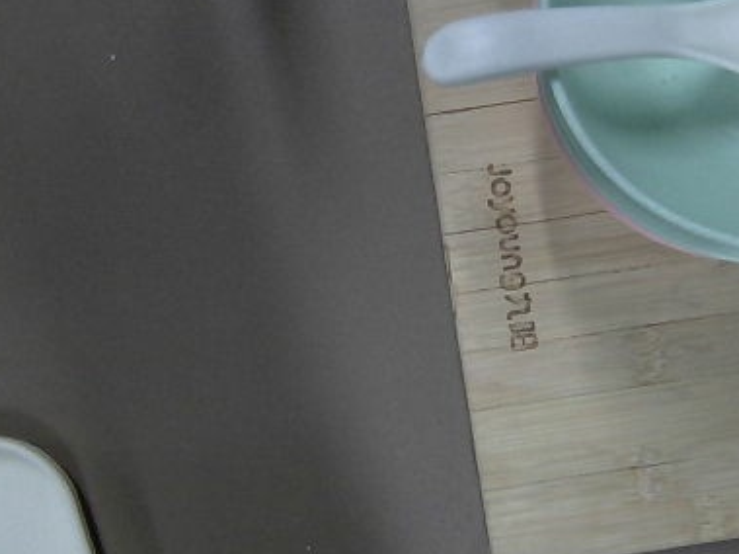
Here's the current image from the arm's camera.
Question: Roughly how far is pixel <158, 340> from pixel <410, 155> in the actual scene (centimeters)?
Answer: approximately 12.1 cm

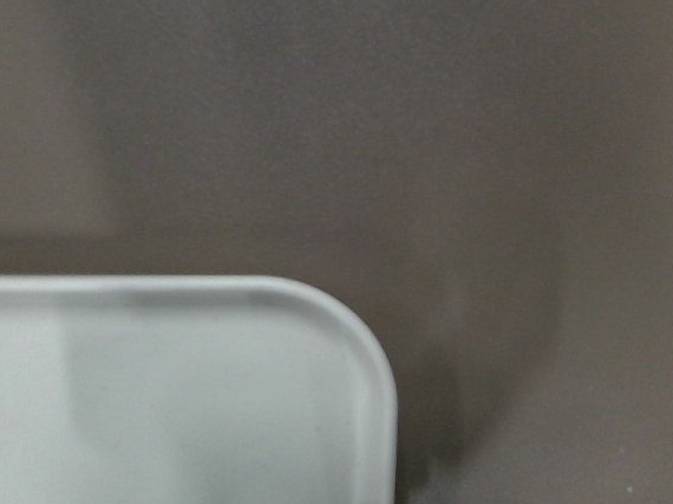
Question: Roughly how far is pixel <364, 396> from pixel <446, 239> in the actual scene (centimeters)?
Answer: approximately 4.8 cm

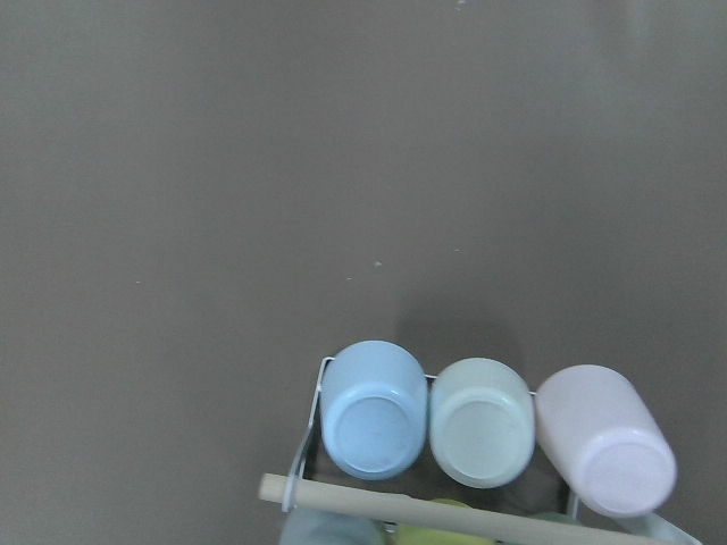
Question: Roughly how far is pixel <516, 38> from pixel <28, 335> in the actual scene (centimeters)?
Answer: approximately 51.5 cm

